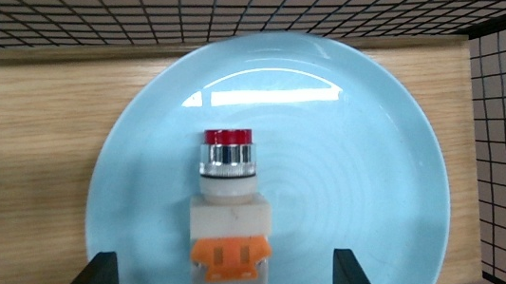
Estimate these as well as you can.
Operator: Please estimate the fingertips' distance from the plate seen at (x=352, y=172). (in millimeters)
Robot: 102
Operator: Could you work out how far sideways the hand needs to shift to line up with the red button? (in millimeters) Use signs: + is left.
Robot: -4
Operator: Looking down the gripper's axis, how far ahead of the tips is the red button? (in millimeters)
Robot: 31
